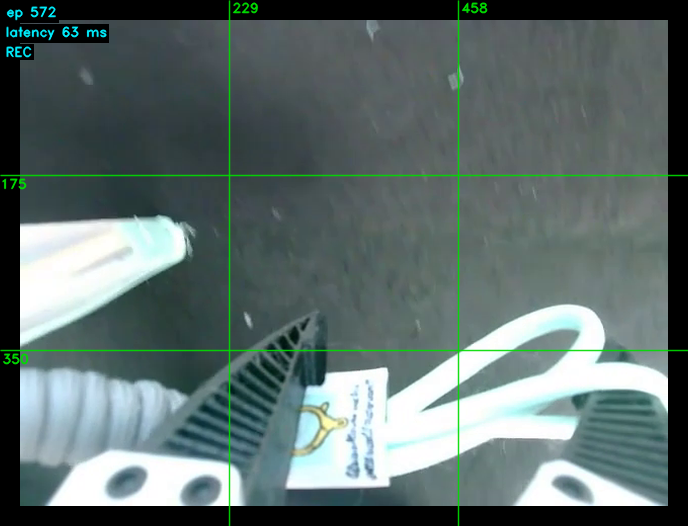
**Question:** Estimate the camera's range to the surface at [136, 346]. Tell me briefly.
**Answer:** 28.7 centimeters.

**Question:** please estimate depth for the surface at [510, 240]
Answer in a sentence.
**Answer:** I'd say 26.6 centimeters.

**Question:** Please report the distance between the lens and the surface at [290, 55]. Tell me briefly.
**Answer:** 26.5 centimeters from the camera.

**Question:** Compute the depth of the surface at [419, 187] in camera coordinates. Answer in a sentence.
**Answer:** It's about 26.7 centimeters away.

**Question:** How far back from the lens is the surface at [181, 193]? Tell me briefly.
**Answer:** 27.6 centimeters, roughly.

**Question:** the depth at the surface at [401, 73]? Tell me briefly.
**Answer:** Roughly 26.2 centimeters.

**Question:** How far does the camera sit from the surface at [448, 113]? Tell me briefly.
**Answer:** Depth: 26.3 centimeters.

